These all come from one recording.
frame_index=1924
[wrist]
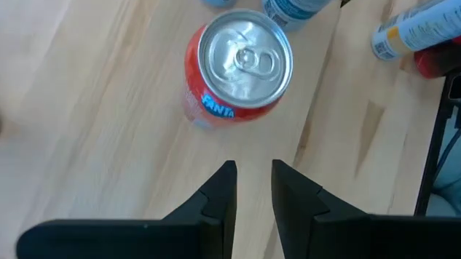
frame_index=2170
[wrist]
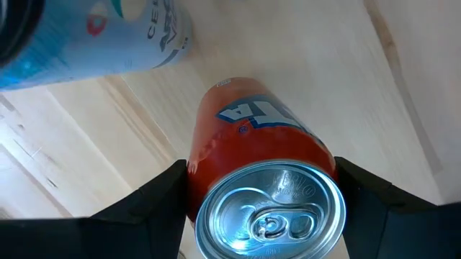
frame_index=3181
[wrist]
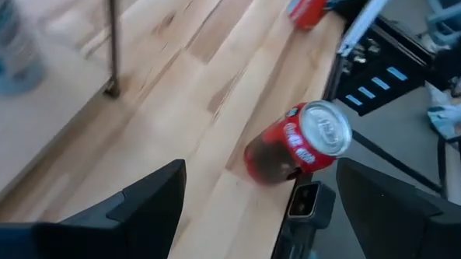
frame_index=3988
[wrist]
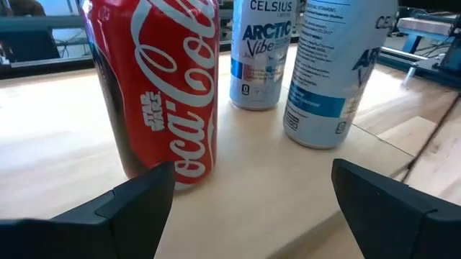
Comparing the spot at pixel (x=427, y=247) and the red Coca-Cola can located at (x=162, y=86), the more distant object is the red Coca-Cola can located at (x=162, y=86).
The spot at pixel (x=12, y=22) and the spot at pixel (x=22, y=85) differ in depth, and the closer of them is the spot at pixel (x=22, y=85).
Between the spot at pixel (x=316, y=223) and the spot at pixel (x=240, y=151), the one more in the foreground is the spot at pixel (x=316, y=223).
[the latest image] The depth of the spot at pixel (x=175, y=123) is 12.5 centimetres.
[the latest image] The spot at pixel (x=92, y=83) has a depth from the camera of 39.6 centimetres.
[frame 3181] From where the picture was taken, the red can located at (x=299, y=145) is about 22.3 centimetres away.
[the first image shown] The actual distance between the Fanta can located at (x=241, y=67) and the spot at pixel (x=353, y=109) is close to 27.7 centimetres.
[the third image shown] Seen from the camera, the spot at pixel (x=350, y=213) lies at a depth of 9.3 centimetres.
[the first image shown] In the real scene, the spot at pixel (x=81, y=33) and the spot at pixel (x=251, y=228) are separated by 28.3 centimetres, point to point.
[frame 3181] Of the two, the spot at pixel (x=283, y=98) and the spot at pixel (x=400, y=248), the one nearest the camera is the spot at pixel (x=400, y=248).
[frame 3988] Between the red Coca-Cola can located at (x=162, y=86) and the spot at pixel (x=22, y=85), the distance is 40.5 centimetres.
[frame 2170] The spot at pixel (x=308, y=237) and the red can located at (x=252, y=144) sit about 3.8 centimetres from each other.
